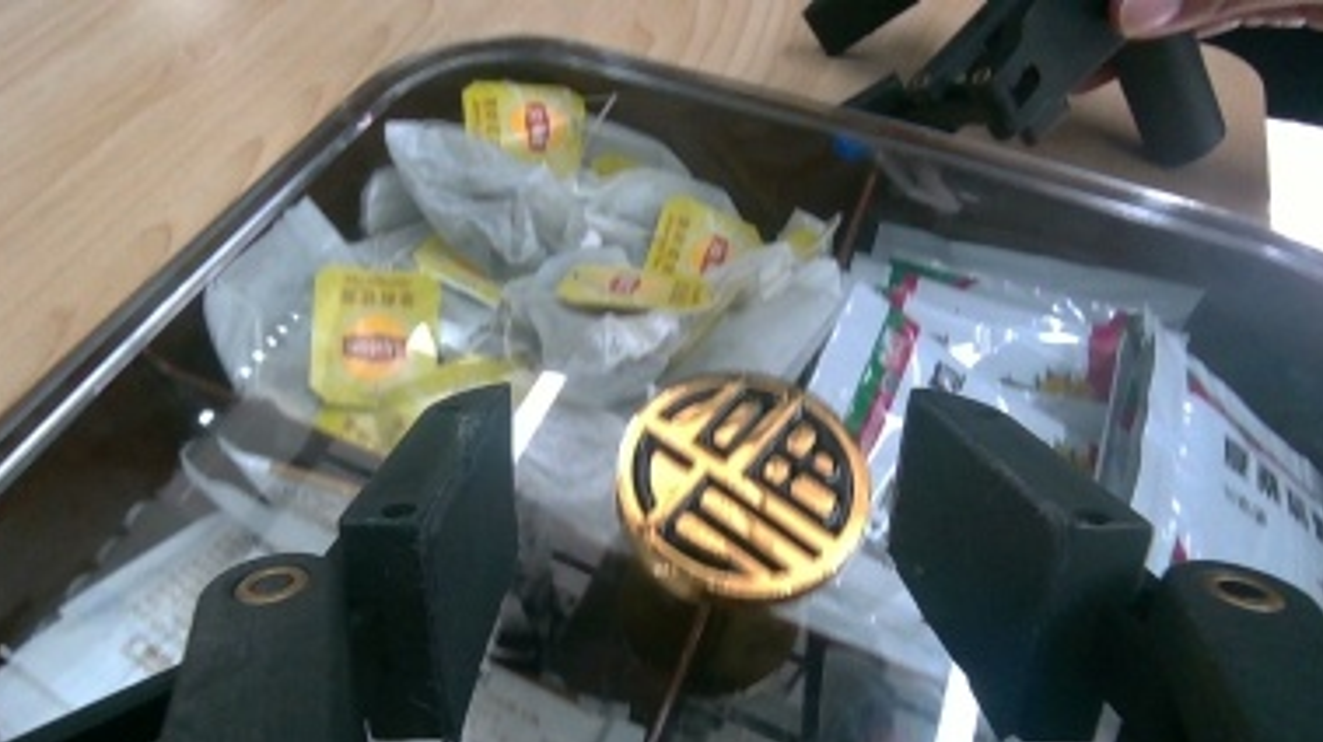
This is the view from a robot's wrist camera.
[request] Planning a pinch grasp on the round gold medallion at (743, 484): how wide is it?
[reply] 0.032 meters.
[request] For the log: distance between the metal tray at (106, 376) and the round gold medallion at (743, 484)?
[reply] 0.127 meters.
[request] Guess how far the metal tray at (106, 376) is from the lens.
[reply] 0.146 meters.
